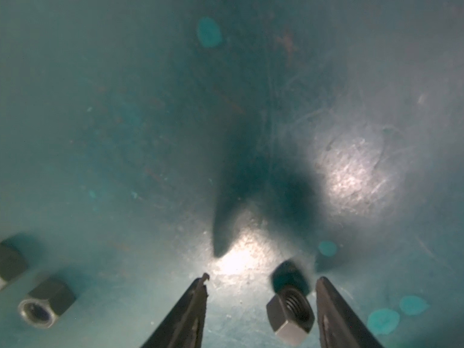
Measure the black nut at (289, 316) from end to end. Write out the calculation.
Actual size ~ 2.2 cm
Opposite edges: (275, 331), (307, 299)
Size in the image = sqrt((307 - 275)**2 + (331 - 299)**2) = 45 px
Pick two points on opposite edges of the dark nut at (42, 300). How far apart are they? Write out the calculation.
Actual size ~ 2.1 cm
Opposite edges: (31, 290), (59, 316)
Size in the image = sqrt((59 - 31)**2 + (316 - 290)**2) = 38 px
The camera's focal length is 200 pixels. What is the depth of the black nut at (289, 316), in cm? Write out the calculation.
Depth = focal length * actual size / size in the image = 200 * 2.2 / 45 = 9.8 cm
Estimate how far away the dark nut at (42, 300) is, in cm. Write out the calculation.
Depth = focal length * actual size / size in the image = 200 * 2.1 / 38 = 11.1 cm
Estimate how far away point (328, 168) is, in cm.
8.9
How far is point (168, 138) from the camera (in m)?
0.091
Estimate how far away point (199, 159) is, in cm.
9.2
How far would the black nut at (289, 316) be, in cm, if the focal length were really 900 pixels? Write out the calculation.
Depth = focal length * actual size / size in the image = 900 * 2.2 / 45 = 44.0 cm
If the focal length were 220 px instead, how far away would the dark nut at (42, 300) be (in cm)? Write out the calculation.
Depth = focal length * actual size / size in the image = 220 * 2.1 / 38 = 12.2 cm
